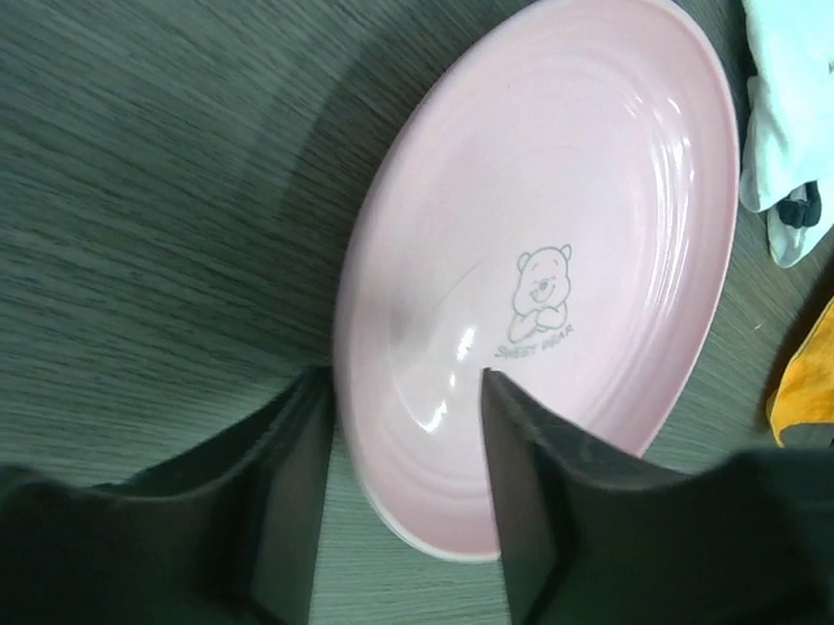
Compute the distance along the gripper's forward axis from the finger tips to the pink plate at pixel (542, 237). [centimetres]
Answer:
6.1 centimeters.
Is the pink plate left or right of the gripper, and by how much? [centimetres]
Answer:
Right: 5.0 centimeters.
